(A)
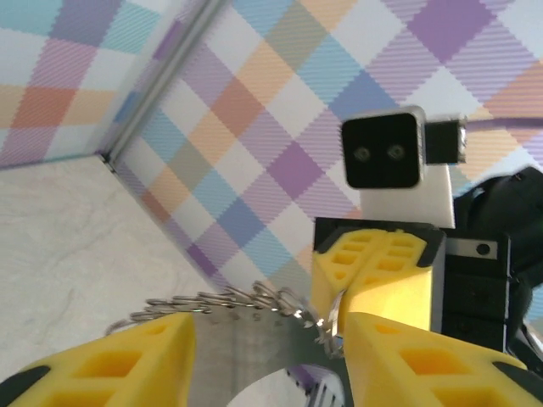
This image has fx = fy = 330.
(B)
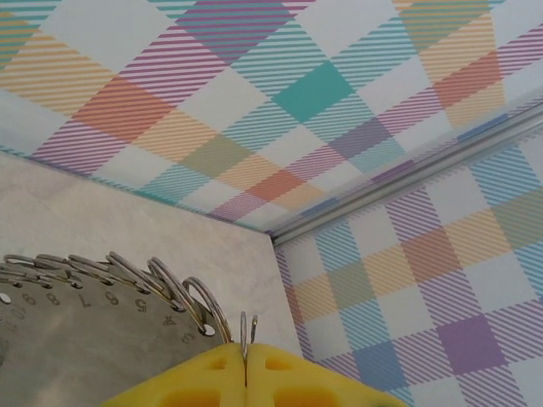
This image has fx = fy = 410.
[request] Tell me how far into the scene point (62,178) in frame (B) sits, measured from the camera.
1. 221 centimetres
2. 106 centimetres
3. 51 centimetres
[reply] 3
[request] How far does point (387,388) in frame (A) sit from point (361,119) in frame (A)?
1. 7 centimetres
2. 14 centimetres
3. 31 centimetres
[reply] 2
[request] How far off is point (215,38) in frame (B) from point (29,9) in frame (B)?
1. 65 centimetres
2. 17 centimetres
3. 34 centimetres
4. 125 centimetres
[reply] 2
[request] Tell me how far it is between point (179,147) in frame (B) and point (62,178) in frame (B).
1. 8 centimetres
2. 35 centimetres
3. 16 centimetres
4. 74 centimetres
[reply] 3
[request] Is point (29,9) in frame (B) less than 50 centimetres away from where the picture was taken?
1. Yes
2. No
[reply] 1
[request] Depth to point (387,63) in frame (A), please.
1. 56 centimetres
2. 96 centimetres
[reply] 1
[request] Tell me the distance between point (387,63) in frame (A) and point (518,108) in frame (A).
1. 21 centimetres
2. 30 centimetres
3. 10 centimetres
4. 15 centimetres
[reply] 1
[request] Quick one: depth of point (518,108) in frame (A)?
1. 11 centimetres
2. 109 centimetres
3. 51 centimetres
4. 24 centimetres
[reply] 3
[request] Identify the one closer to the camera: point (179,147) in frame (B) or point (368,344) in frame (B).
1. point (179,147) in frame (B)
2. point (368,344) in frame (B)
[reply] 1
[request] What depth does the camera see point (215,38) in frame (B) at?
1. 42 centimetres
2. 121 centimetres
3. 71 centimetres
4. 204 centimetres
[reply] 1
